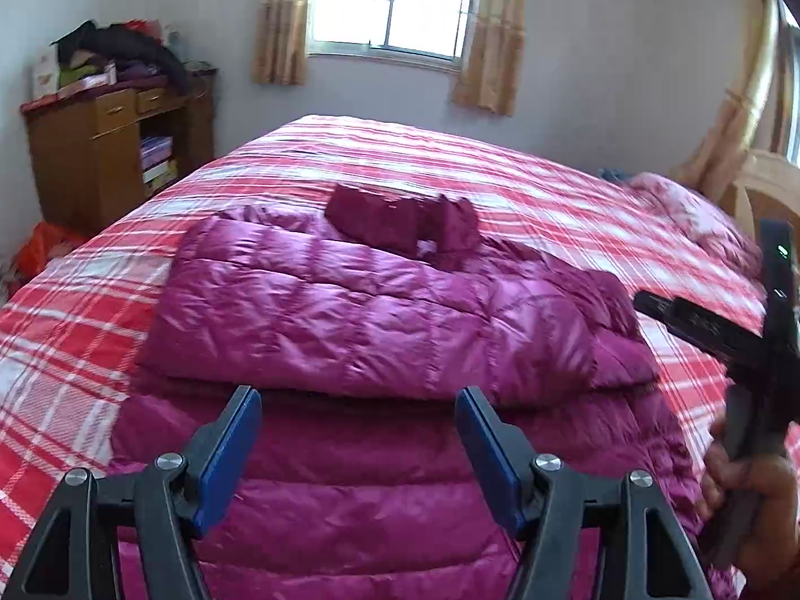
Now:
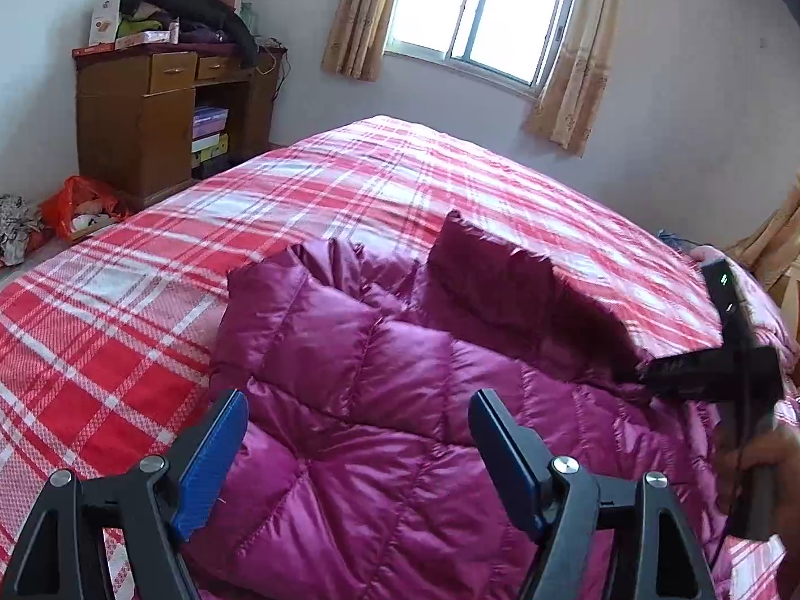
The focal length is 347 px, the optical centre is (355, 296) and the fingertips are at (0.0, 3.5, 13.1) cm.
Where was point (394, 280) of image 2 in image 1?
[292, 225]
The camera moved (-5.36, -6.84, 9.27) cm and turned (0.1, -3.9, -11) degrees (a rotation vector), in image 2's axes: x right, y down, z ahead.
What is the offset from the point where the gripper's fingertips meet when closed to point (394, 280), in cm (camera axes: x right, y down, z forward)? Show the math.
In image 1: (292, 225)
Lens distortion: small
Corrected for the turn = (292, 225) rotated by (-0.1, 3.9, 11) degrees = (330, 218)
Parallax in x = 330 - 394 = -64 px
Pixels from centre = 330 - 355 = -25 px
Depth = (focal length * move right - pixels from centre * move ahead) / parallax = (347 * (-5.36) - (-25) * 9.27) / (-64) = (-1859.92 - (-231.75)) / (-64) = -1628.17 / (-64) = 25.4 cm
Right of the camera = (x - centre x) * depth / focal length = (394 - 355) * 25.4 / 347 = 2.9 cm
Down from the camera = (y - centre y) * depth / focal length = (280 - 296) * 25.4 / 347 = -1.2 cm
From the fingertips = (right, down, depth) - fingertips = (2.9, -1.2, 25.4) - (0.0, 3.5, 13.1) = (2.9, -4.7, 12.3) cm
If I closed now, would that point be between the fingertips? no
